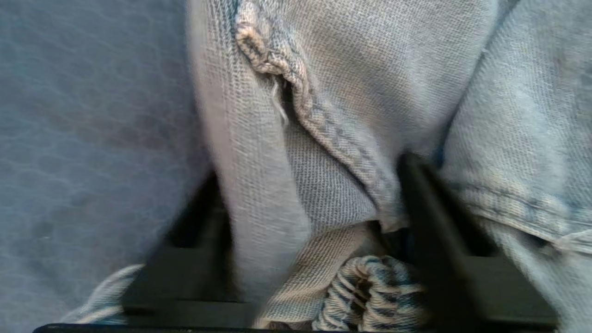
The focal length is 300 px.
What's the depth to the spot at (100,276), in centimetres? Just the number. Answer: 13.5
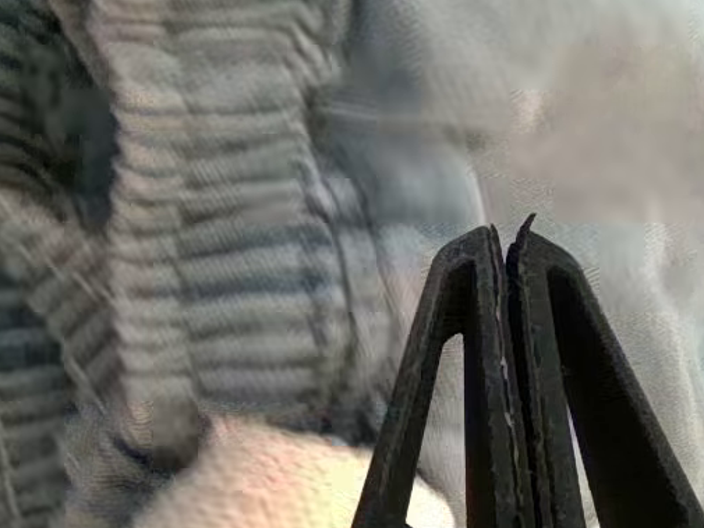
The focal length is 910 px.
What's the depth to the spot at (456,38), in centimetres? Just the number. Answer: 16.8
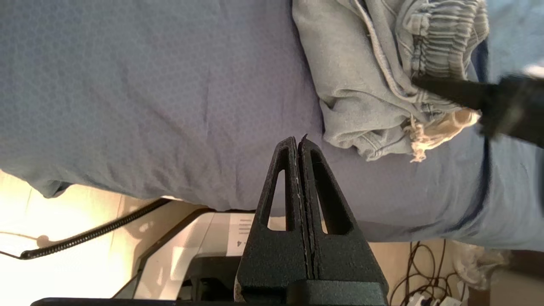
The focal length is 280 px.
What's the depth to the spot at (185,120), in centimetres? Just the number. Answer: 30.9
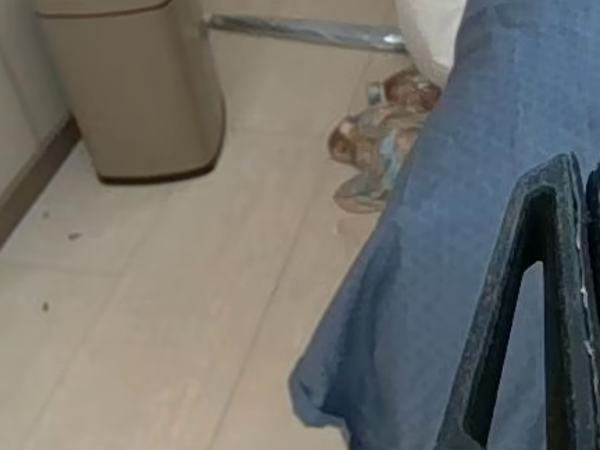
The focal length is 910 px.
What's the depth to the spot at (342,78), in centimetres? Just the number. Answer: 148.1
